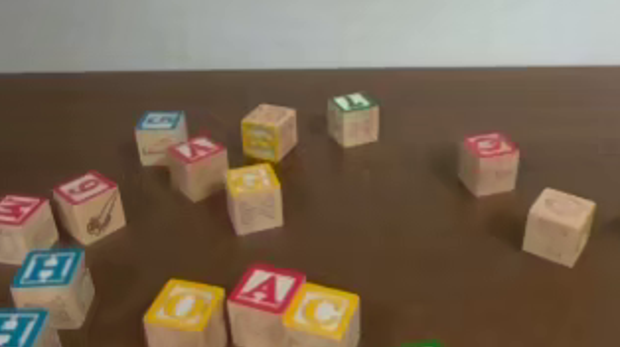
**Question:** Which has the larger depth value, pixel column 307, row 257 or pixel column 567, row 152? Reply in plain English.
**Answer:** Looking at pixel column 307, row 257 and pixel column 567, row 152, the one further back is pixel column 567, row 152.

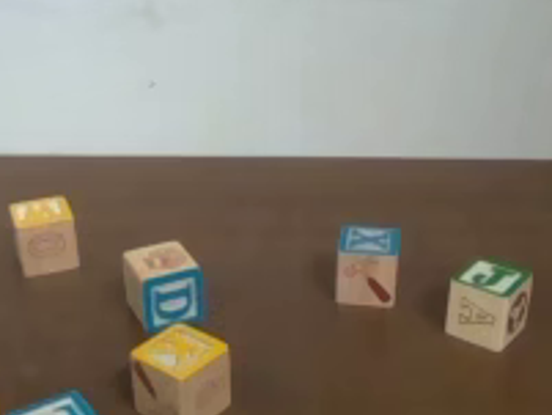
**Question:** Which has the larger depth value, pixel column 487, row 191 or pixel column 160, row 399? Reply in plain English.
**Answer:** Looking at pixel column 487, row 191 and pixel column 160, row 399, the one further back is pixel column 487, row 191.

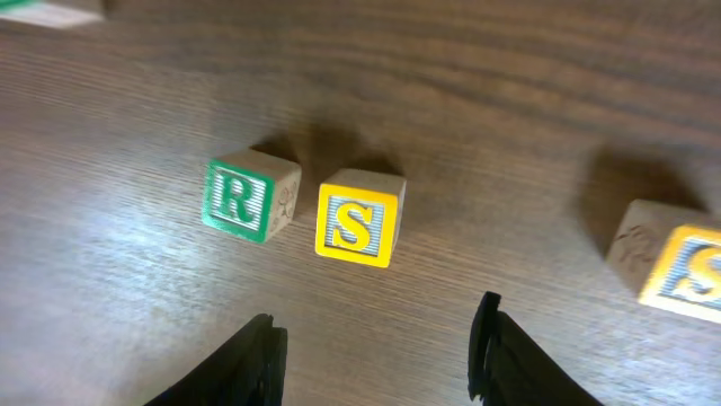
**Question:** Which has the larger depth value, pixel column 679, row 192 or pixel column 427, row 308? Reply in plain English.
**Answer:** Looking at pixel column 679, row 192 and pixel column 427, row 308, the one further back is pixel column 427, row 308.

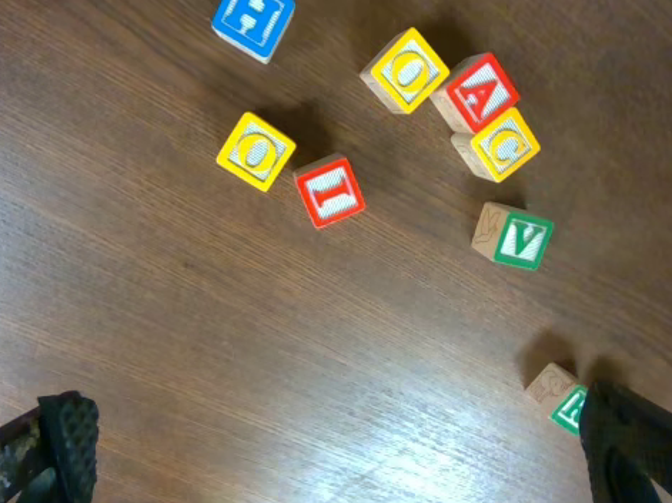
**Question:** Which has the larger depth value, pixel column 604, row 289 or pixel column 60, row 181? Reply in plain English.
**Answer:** Looking at pixel column 604, row 289 and pixel column 60, row 181, the one further back is pixel column 604, row 289.

